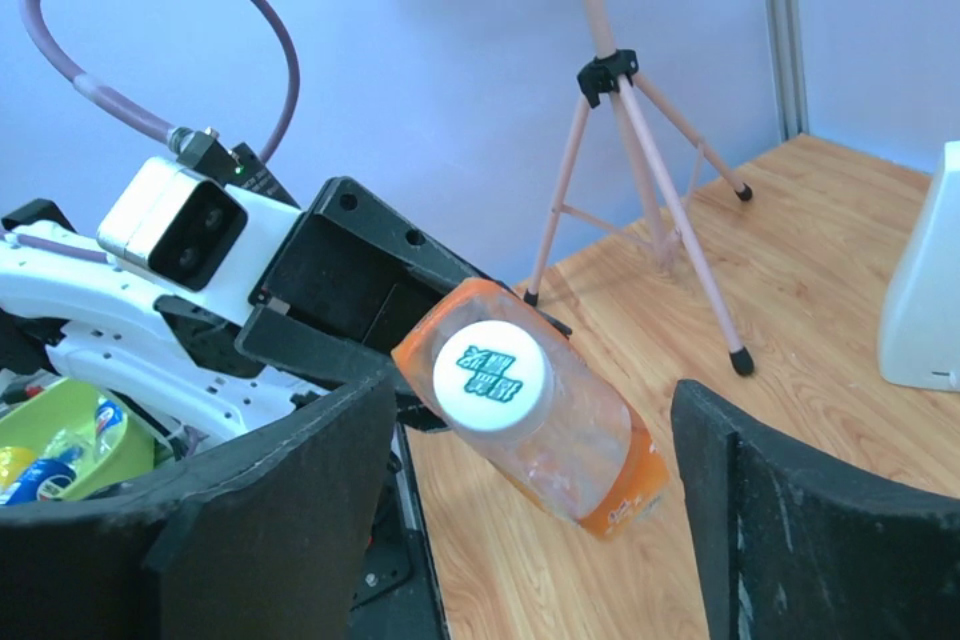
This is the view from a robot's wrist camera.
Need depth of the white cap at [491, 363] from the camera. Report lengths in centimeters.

14.4 centimeters

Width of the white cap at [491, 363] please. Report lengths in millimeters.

30 millimeters

